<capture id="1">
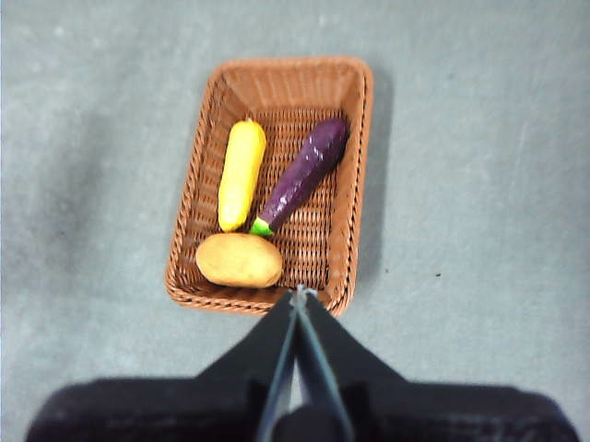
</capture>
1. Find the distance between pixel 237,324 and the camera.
461 mm.
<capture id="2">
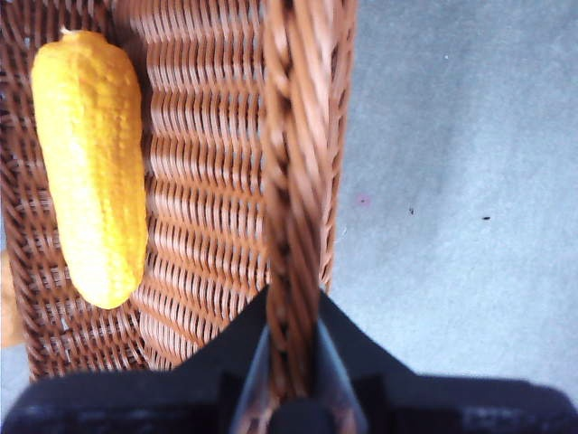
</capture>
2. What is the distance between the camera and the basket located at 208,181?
194 mm.
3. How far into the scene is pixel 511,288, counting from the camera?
314 mm.
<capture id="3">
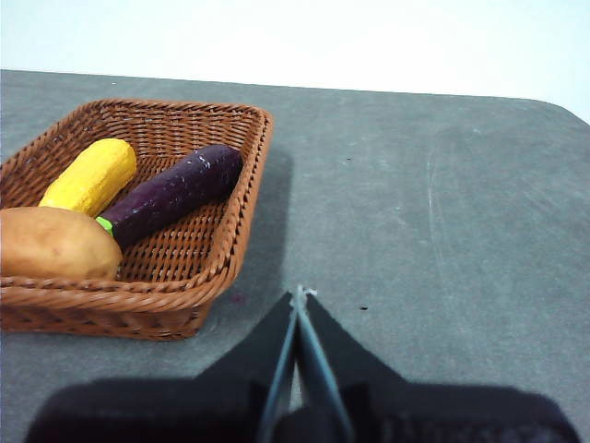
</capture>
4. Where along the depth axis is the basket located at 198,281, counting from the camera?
215 mm.
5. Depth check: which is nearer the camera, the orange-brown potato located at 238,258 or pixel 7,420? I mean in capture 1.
The orange-brown potato located at 238,258.
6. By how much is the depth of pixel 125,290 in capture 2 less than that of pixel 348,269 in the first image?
175 mm.
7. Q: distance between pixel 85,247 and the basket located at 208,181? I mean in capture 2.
74 mm.
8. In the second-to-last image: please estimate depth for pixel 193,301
213 mm.
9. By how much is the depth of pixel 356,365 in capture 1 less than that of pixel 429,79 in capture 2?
216 mm.
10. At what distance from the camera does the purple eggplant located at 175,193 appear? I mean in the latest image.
330 mm.
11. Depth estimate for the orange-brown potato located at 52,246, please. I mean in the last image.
232 mm.
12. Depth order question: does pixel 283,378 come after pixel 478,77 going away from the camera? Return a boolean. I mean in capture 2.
False
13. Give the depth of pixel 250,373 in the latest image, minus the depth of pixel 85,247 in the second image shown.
-127 mm.
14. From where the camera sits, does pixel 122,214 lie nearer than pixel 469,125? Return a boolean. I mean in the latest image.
True
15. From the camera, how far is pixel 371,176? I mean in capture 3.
461 mm.
